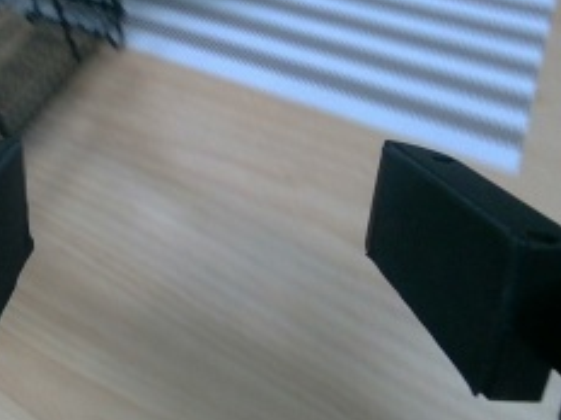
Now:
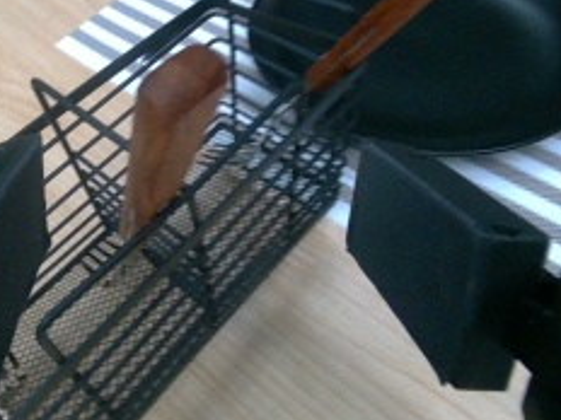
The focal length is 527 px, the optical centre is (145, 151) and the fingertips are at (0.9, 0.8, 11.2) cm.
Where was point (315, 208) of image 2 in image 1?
[98, 34]
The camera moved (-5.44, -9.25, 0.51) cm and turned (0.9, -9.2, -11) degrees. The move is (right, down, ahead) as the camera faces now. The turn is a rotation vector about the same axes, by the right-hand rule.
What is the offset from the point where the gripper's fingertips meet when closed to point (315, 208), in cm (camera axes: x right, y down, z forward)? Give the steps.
In image 1: (98, 34)
Lens distortion: small
With the camera's turn undone = (98, 34) rotated by (-0.9, 9.2, 11) degrees = (205, 44)
Shift in y = 44 - 208 = -164 px
Pixels from centre = 44 - 151 = -107 px
Depth = (focal length · move down - pixels from centre · move ahead) / shift = (527 · (-9.25) - (-107) · 0.51) / (-164) = (-4874.75 - (-54.57)) / (-164) = -4820.18 / (-164) = 29.4 cm
Right of the camera = (x - centre x) · depth / focal length = (315 - 145) · 29.4 / 527 = 9.5 cm
Down from the camera = (y - centre y) · depth / focal length = (208 - 151) · 29.4 / 527 = 3.2 cm
From the fingertips = (right, down, depth) - fingertips = (9.5, 3.2, 29.4) - (0.9, 0.8, 11.2) = (8.6, 2.4, 18.2) cm
If I closed now, would that point be between the fingertips? no
